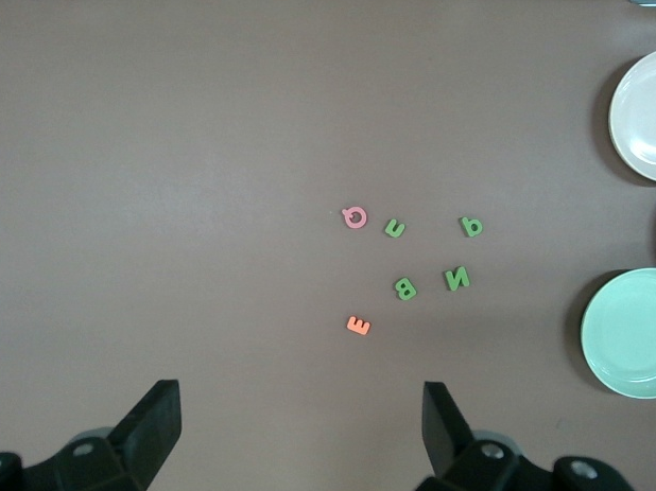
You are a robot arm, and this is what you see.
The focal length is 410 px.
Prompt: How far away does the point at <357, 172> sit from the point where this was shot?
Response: 63.3 centimeters

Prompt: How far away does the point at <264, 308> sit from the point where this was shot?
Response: 64.2 centimeters

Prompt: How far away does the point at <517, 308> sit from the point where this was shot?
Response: 63.9 centimeters

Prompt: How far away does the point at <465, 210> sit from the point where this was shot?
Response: 63.4 centimeters

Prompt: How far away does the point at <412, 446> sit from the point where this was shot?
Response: 64.9 centimeters

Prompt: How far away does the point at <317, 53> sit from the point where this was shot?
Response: 62.7 centimeters

